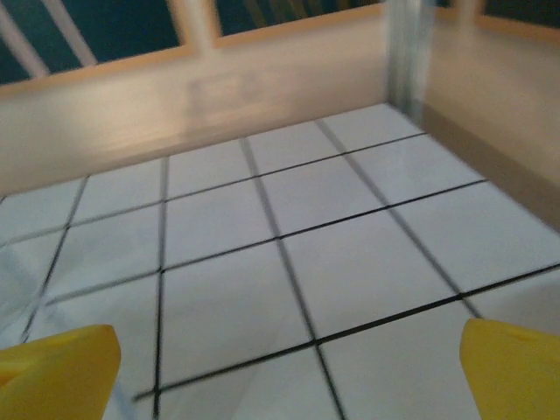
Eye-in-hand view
Q1. How much farther into the scene does point (423,32) lie than point (303,319)?
A: 48 mm B: 76 mm C: 190 mm D: 120 mm
A1. C

Q2. Given point (255,109) and point (260,212), return the one farther from the camera.
A: point (255,109) B: point (260,212)
A2. A

Q3. Estimate how far from the lens point (69,406) is.
A: 111 mm B: 74 mm
A3. B

Q4. Range to point (442,260)?
A: 248 mm B: 462 mm
A4. A

Q5. Is the separation between point (234,311) and the camera under 100 mm?
A: No B: Yes
A5. A

